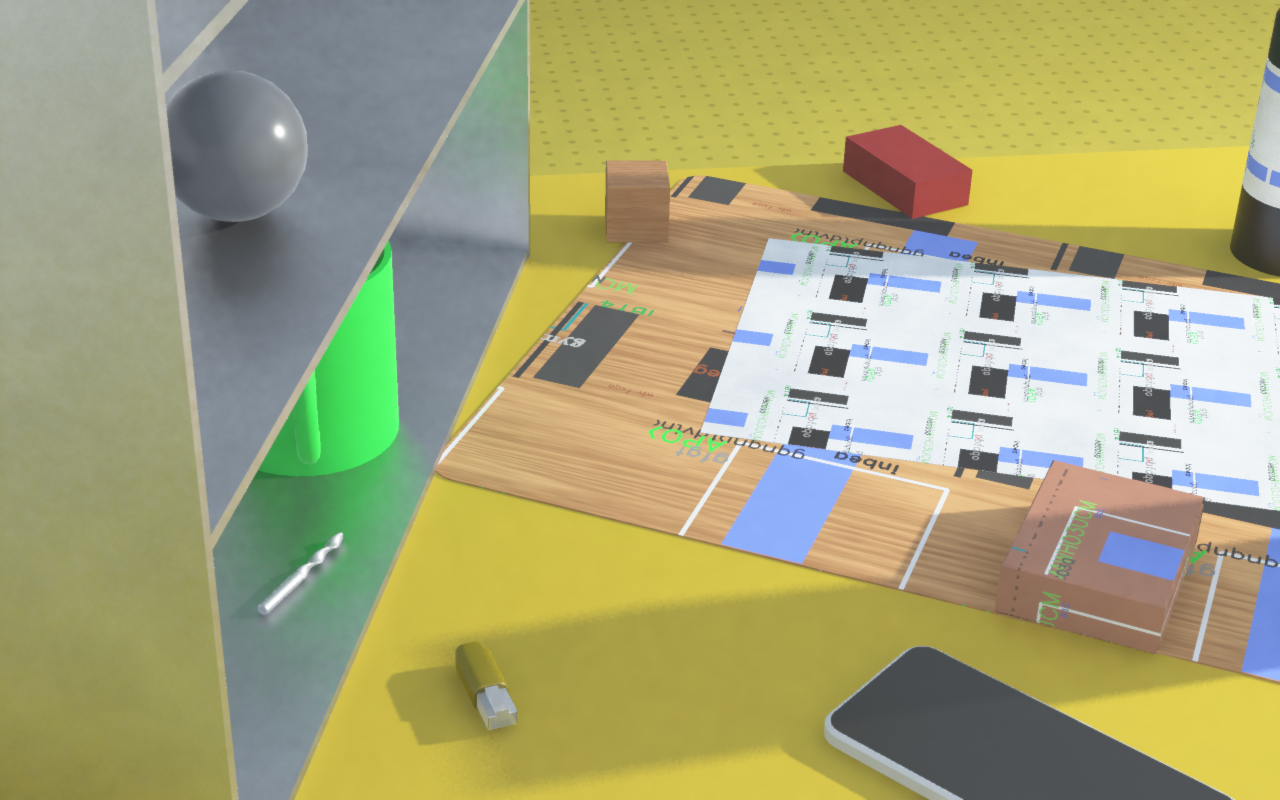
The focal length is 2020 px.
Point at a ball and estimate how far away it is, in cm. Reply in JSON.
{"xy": [235, 145], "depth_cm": 76.1}
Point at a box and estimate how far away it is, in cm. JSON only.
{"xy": [1101, 556], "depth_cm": 84.4}
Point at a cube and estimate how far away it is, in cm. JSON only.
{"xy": [637, 201], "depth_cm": 111.8}
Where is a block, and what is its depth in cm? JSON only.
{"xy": [907, 171], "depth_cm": 116.7}
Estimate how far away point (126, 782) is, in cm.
66.9
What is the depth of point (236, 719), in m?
0.77
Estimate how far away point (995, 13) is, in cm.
358.7
